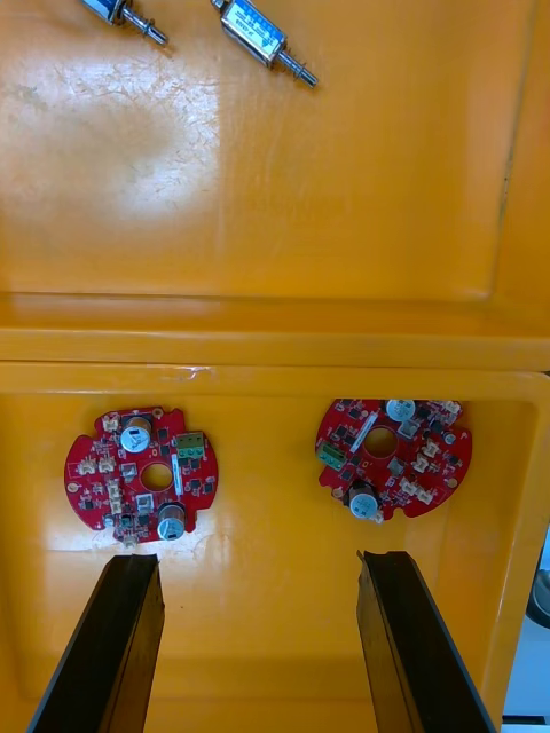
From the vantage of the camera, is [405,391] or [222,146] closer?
[405,391]

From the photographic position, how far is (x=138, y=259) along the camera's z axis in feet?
0.811

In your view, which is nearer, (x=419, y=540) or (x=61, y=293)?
(x=61, y=293)

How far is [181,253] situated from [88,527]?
18.8 cm

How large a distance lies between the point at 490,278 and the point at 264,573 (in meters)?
0.236

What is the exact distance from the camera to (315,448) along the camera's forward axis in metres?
0.277

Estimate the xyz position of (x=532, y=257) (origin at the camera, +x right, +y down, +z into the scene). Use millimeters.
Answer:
(133, -49, 221)

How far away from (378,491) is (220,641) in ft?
0.545

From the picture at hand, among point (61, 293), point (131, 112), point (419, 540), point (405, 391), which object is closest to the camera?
point (405, 391)

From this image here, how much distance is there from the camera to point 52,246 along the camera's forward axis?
0.245m

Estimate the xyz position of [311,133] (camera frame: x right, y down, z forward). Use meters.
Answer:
(0.024, -0.114, 0.230)

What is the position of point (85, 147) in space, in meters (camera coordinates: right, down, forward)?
(-0.092, -0.108, 0.231)

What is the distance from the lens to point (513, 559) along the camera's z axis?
226 millimetres

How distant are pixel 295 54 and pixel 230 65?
32mm

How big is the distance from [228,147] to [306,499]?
213 millimetres

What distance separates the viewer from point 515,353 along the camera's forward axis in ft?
0.640

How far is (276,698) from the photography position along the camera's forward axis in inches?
13.25

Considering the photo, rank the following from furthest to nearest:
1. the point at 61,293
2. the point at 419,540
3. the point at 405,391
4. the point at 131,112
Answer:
the point at 419,540, the point at 61,293, the point at 131,112, the point at 405,391

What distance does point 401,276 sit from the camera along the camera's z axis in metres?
0.250

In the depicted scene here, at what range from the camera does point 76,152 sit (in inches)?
9.12

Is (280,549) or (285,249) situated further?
(280,549)

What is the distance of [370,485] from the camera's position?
0.274m

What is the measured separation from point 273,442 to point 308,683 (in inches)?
7.92
